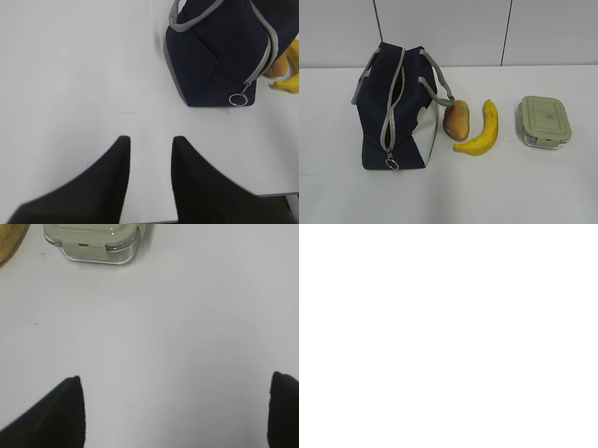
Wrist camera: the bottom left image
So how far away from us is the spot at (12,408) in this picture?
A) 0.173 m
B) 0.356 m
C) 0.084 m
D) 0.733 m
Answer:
B
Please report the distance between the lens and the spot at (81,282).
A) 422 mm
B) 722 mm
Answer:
A
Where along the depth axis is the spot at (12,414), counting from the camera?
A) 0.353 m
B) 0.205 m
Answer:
A
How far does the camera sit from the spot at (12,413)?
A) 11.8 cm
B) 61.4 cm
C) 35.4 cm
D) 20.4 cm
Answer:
C
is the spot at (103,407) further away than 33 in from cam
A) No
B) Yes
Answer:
A
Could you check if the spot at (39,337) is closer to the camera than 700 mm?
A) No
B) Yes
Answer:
B
